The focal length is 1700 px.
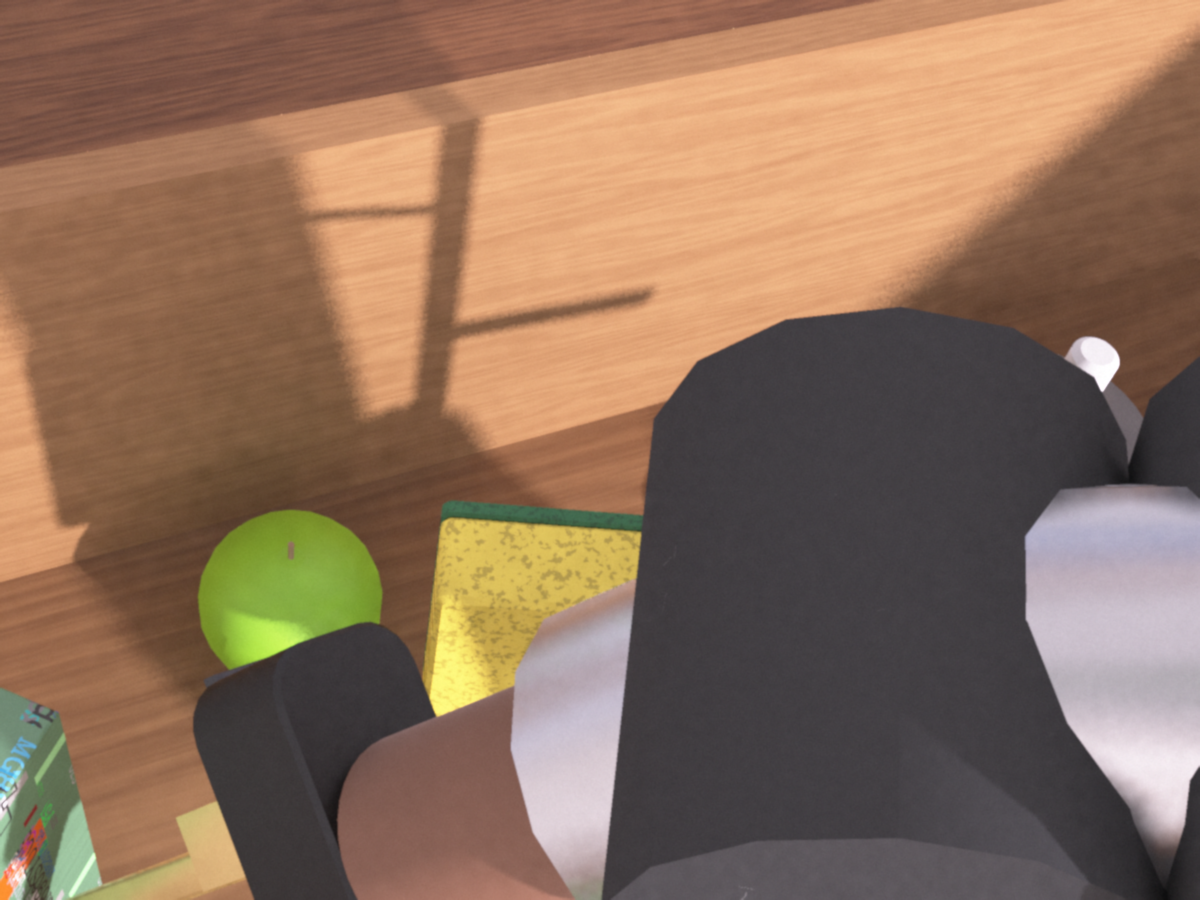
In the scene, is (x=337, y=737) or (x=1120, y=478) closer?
(x=1120, y=478)

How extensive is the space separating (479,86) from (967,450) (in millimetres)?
354

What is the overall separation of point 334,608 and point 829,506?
1.308 feet

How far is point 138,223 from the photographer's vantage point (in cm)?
60.1

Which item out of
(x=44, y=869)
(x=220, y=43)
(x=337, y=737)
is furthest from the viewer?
(x=220, y=43)

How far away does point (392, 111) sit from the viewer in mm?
624

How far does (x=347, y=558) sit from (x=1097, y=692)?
443 mm

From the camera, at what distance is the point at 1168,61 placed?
2.598ft

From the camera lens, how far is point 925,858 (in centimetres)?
28.9

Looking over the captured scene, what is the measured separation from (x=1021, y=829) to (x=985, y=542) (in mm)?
57

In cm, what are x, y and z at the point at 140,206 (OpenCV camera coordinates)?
(-16.1, -8.5, 59.5)

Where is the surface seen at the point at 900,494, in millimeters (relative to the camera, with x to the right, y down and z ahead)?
(57, 9, 325)

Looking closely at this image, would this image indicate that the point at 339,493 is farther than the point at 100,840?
Yes

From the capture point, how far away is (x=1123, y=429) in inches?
32.61

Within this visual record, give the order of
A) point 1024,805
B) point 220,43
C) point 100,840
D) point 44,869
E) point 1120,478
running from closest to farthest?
point 1024,805, point 1120,478, point 44,869, point 100,840, point 220,43

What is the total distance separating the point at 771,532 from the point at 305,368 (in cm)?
41.6

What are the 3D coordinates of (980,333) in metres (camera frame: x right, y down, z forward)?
(0.079, -0.024, 0.352)

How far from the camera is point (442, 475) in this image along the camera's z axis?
0.81m

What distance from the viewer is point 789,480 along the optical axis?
33.4cm

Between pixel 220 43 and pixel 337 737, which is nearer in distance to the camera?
pixel 337 737

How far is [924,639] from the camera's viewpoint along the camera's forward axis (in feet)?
1.01

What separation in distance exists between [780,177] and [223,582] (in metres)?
0.29

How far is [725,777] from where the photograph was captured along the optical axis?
11.96 inches
